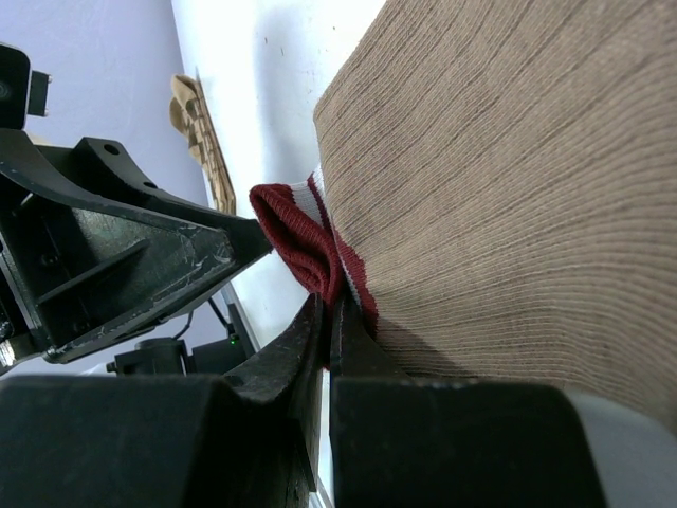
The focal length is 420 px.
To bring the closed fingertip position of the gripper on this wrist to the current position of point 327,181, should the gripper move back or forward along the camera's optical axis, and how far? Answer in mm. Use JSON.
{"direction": "back", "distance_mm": 23}

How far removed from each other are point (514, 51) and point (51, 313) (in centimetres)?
17.7

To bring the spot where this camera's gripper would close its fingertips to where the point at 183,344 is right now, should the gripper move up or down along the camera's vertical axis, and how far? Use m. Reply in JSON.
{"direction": "down", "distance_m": 0.095}

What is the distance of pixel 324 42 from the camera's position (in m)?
0.136

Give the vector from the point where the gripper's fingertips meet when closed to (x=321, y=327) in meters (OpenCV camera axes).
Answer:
(-0.002, 0.002, -0.039)

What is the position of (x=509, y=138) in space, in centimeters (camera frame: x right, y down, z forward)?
(2.6, -1.9, 6.7)

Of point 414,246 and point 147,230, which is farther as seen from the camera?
point 147,230

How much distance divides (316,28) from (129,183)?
11.8cm

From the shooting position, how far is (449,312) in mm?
93

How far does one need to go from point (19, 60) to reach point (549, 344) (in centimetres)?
25.8

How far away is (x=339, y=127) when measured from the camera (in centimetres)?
11.5

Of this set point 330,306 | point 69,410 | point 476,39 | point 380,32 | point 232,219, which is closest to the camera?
point 69,410

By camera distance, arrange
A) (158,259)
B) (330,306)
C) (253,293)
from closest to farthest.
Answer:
(330,306)
(158,259)
(253,293)

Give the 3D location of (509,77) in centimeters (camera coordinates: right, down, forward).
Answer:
(2.5, -2.7, 6.5)

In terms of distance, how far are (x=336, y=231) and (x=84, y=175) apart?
152 mm

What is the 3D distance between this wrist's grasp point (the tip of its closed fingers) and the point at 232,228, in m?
0.056

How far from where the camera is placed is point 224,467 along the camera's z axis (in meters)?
0.037

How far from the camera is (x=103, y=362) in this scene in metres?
0.470

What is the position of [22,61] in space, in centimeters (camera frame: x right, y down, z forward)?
(-15.9, -9.3, 20.2)

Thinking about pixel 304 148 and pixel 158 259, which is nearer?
pixel 158 259

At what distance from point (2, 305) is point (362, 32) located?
170 millimetres

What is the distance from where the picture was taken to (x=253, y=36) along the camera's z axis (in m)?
0.214

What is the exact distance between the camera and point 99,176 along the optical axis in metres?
0.203

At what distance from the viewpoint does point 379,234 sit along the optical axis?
0.112 meters

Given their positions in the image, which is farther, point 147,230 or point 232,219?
point 232,219

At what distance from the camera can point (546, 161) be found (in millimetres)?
62

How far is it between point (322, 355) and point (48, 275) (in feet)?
0.446
